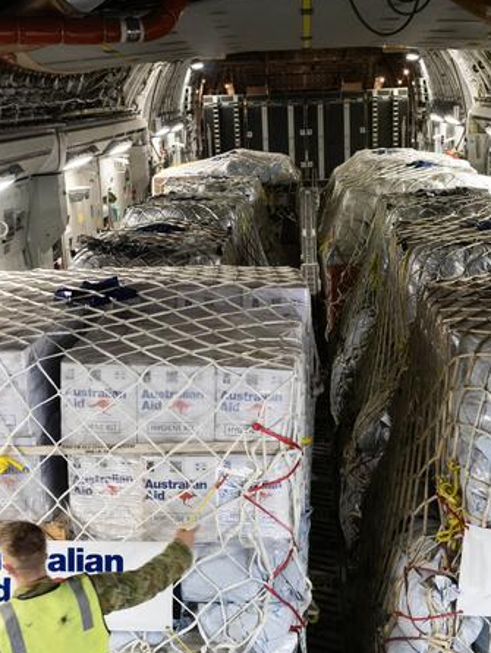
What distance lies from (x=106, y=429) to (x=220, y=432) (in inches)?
18.5

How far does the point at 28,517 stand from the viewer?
421 cm

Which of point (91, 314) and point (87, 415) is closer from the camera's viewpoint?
point (87, 415)

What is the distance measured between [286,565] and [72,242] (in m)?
11.4

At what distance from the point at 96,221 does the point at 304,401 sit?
1301cm

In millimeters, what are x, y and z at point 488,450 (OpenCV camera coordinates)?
(998, 511, 4190)

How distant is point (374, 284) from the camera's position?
9.61m

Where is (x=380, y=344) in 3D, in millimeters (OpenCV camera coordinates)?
(1069, 152, 8150)

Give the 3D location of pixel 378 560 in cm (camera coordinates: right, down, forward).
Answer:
(72, 126, 541)

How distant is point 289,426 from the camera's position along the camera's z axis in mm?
4089

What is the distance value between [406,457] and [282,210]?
12300mm

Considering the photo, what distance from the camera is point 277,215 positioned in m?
17.0

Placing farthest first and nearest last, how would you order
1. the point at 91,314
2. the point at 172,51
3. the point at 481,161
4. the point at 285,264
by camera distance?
the point at 481,161 > the point at 285,264 > the point at 172,51 > the point at 91,314

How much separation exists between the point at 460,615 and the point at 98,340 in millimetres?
1954

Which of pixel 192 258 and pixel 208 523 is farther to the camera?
pixel 192 258

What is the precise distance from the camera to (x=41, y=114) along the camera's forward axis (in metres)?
14.1

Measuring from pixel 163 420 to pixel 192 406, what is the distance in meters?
0.14

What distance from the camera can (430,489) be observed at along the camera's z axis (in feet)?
15.4

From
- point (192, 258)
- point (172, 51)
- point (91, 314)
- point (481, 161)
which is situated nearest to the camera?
point (91, 314)

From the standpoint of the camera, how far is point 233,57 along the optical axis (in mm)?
24070

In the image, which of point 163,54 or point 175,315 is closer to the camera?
point 175,315

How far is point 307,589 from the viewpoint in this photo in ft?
14.3

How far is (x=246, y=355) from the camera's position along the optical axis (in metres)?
4.21
